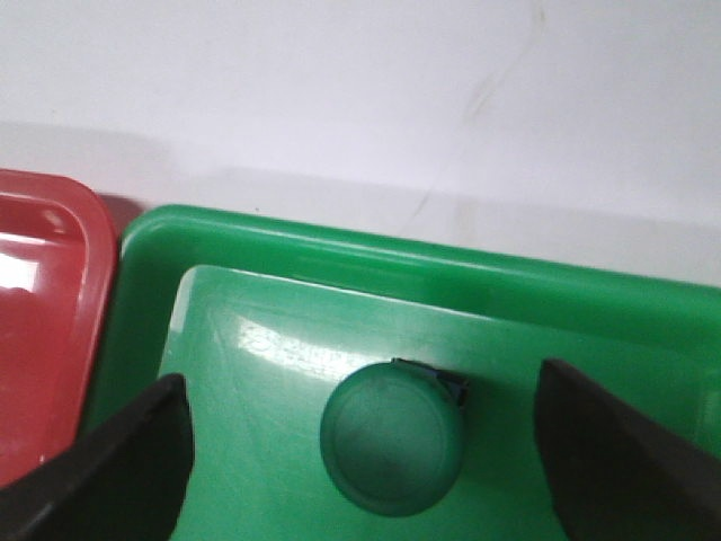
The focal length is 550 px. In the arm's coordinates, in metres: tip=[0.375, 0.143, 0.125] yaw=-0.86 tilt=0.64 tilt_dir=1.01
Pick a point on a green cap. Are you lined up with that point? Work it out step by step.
Green cap: pixel (394, 437)
Where the gripper would land if lowered vertically: (396, 407)
Gap right in the image ≈ -0.001 m
Gap up in the image ≈ -0.007 m
Image right, in the arm's axes = (cos(yaw), sin(yaw)) = (cos(-0.86), sin(-0.86)) = (0.652, -0.758)
Image up, in the arm's axes = (-sin(yaw), cos(yaw)) = (0.758, 0.652)
Move = gap right × image right + gap up × image up = -0.001 × (0.652, -0.758) + (-0.007) × (0.758, 0.652) = (-0.006, -0.004) m
Target = tip + move = (0.375, 0.143) + (-0.006, -0.004) = (0.369, 0.139) m
Distance to move = √((-0.006)² + (-0.004)²) = 0.007 m
Lined up (within 0.02 m)? 0.007 < 0.02, so yes
